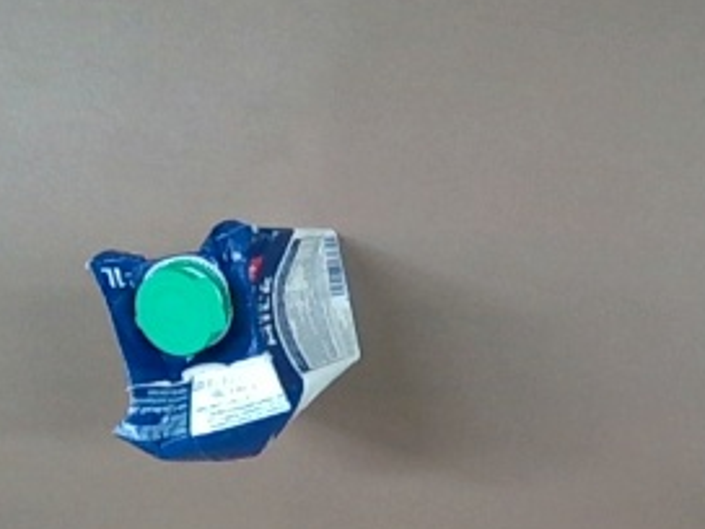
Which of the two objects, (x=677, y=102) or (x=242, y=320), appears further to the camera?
(x=677, y=102)

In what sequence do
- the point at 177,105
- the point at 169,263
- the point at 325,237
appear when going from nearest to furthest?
the point at 169,263 → the point at 325,237 → the point at 177,105

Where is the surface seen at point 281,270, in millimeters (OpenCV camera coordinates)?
(-28, 3, 402)

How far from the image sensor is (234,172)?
1.798ft

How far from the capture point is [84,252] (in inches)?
21.99

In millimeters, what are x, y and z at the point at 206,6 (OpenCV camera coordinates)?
(-75, -134, 547)

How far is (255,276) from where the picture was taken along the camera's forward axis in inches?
14.30

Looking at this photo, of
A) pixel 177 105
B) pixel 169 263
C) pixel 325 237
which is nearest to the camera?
pixel 169 263

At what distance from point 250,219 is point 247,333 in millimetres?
204

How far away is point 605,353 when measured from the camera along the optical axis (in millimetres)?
526

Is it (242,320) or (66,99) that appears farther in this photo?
(66,99)

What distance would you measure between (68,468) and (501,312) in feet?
0.834

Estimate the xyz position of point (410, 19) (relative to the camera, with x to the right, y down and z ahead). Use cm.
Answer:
(3.1, -12.6, 53.5)

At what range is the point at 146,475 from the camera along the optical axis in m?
0.557

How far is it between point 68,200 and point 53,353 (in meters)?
0.084

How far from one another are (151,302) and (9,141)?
254 mm

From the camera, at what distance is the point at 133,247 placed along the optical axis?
1.822ft

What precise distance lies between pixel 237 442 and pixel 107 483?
0.236 m

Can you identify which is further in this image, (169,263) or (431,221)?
(431,221)

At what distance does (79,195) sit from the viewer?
1.831 ft

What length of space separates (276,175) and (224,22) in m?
0.083

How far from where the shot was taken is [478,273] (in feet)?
1.750

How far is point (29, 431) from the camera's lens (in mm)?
565
